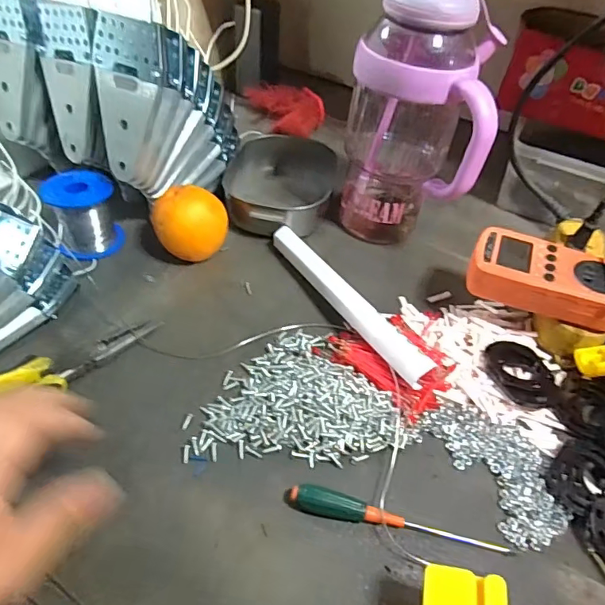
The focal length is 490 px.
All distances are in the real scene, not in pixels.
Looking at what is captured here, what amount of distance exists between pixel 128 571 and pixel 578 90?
2.117 feet

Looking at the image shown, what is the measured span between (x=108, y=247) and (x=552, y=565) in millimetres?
479

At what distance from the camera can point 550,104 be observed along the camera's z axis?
1.898 feet

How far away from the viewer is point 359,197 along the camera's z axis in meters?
0.520

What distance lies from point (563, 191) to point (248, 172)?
0.377 metres

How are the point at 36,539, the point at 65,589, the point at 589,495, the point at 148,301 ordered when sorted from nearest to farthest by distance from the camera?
the point at 36,539
the point at 65,589
the point at 589,495
the point at 148,301

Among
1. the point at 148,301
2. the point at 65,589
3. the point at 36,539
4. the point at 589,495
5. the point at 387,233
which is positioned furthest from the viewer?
the point at 387,233

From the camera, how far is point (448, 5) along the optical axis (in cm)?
40.8

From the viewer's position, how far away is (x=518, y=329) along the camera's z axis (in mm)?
458

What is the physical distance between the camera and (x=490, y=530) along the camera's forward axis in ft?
1.065

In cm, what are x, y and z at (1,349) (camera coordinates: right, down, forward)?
(-25.0, 4.0, 40.4)

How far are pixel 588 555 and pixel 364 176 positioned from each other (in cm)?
38.4

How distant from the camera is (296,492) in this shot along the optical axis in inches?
12.67

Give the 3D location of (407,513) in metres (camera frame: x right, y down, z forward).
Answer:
(0.073, 0.146, 0.331)

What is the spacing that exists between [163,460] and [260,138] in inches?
16.36

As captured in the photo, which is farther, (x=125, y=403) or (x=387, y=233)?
(x=387, y=233)

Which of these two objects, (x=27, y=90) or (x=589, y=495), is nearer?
(x=589, y=495)

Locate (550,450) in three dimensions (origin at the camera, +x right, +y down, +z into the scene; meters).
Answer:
(0.189, 0.113, 0.367)

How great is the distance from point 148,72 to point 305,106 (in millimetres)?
309

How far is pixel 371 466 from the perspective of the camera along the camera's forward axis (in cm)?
35.3

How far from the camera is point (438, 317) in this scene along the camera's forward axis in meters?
0.460

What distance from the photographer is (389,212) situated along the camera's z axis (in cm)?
51.1

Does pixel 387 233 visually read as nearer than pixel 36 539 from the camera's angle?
No
